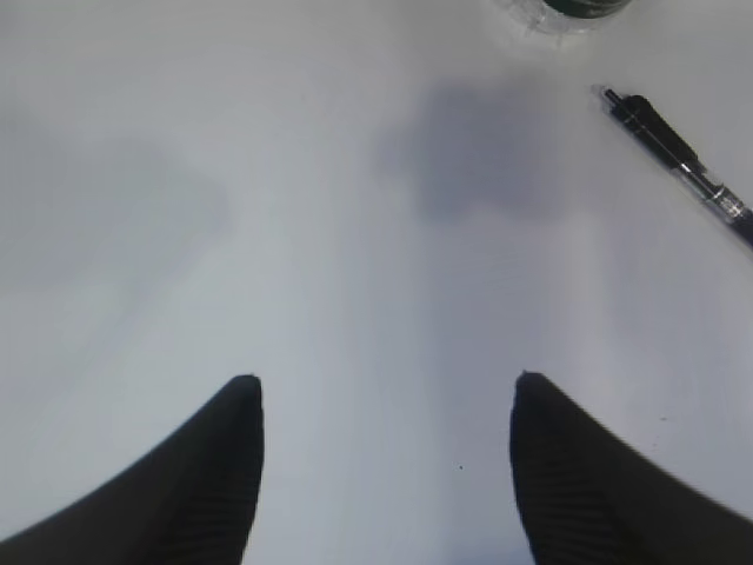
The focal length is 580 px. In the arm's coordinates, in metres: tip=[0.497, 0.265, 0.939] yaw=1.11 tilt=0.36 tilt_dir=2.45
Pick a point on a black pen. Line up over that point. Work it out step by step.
Black pen: pixel (633, 112)
Spot straight below the gripper: (353, 322)
Gap right in the image ~ 0.137 m
Gap up in the image ~ 0.104 m
Image right, in the arm's axes = (cos(yaw), sin(yaw)) = (cos(1.11), sin(1.11)) = (0.445, 0.896)
Image up, in the arm's axes = (-sin(yaw), cos(yaw)) = (-0.896, 0.445)
Move = gap right * image right + gap up * image up = 0.137 * (0.445, 0.896) + 0.104 * (-0.896, 0.445) = (-0.032, 0.169) m
New position = tip + move = (0.497, 0.265) + (-0.032, 0.169) = (0.465, 0.434) m
Distance to move = sqrt((-0.032)**2 + 0.169**2) = 0.172 m
Lined up before the move (within 0.02 m)? 0.172 >= 0.02, so no
